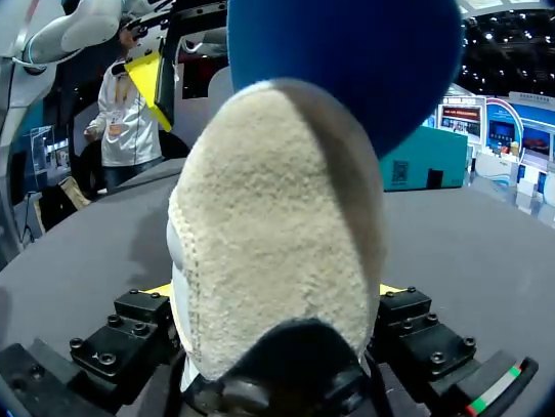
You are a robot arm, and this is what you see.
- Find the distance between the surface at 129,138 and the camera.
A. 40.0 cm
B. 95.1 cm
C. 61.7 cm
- B.
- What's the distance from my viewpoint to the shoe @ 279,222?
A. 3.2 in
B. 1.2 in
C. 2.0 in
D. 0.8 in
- C.
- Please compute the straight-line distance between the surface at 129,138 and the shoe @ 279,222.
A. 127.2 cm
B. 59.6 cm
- A.
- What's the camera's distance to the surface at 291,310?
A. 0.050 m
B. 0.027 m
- A.
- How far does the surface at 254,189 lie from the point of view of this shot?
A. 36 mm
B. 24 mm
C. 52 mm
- C.
